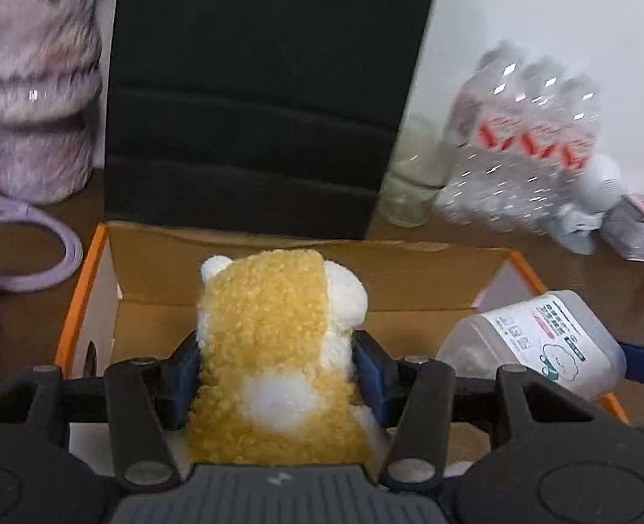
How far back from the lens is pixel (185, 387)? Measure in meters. 0.110 metres.
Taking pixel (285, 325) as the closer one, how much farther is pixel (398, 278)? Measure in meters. 0.230 metres.
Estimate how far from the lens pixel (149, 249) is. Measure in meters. 0.293 metres.
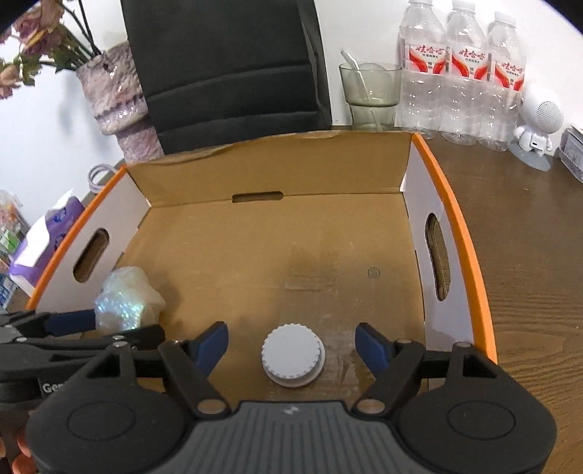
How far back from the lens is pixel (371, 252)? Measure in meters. 0.220 metres.
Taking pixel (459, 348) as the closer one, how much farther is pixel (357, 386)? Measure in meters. 0.075 metres.
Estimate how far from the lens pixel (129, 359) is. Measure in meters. 0.072 metres.
